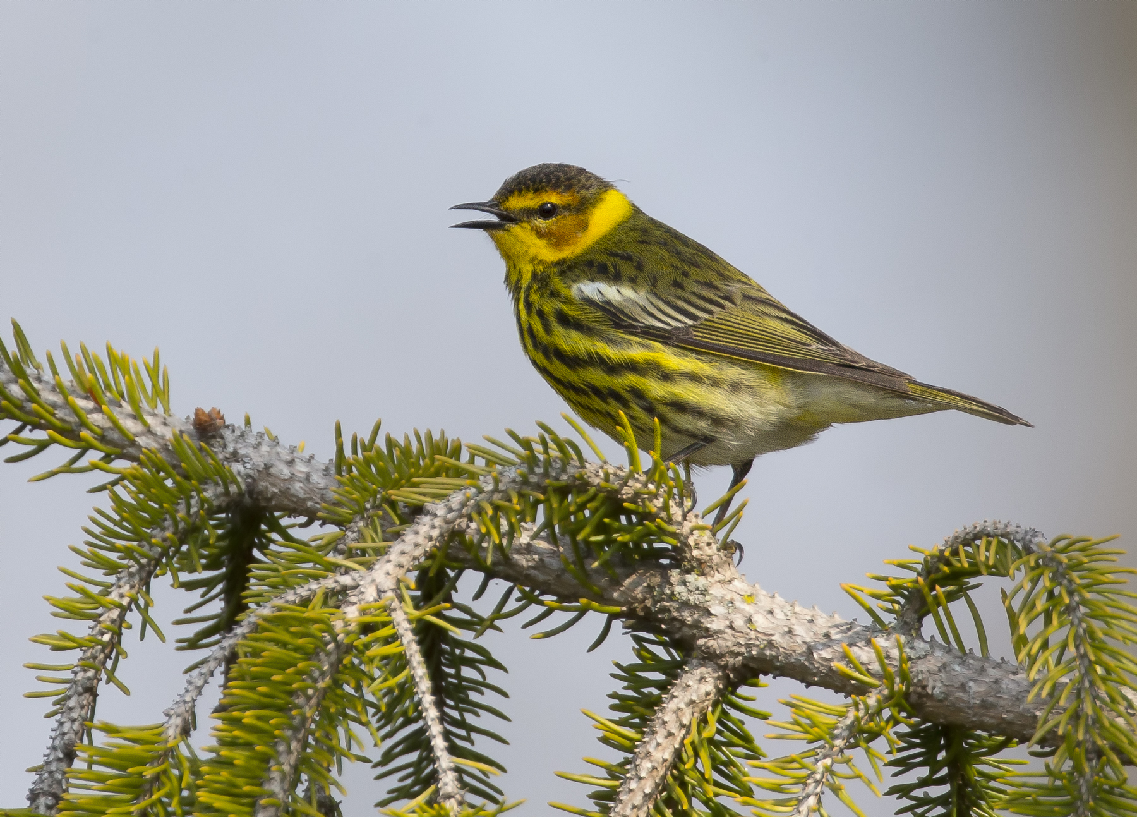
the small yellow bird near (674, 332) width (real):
0.040 m
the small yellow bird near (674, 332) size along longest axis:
0.121 m
